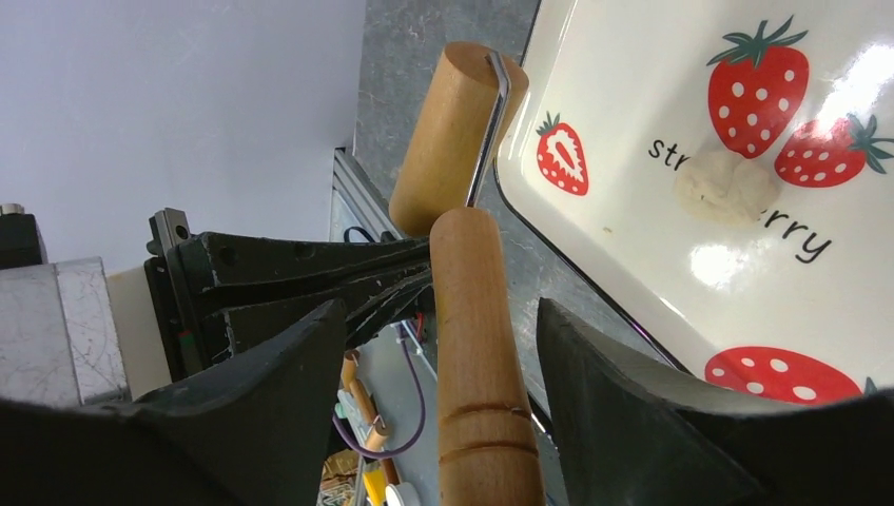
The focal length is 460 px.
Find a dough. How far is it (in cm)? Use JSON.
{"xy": [724, 185], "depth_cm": 22.6}
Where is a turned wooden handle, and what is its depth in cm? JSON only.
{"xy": [451, 125], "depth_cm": 19.1}
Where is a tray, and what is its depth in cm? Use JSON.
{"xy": [758, 299], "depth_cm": 24.8}
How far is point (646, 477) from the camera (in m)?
0.068
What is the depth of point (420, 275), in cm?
21.3
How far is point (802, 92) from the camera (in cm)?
21.4
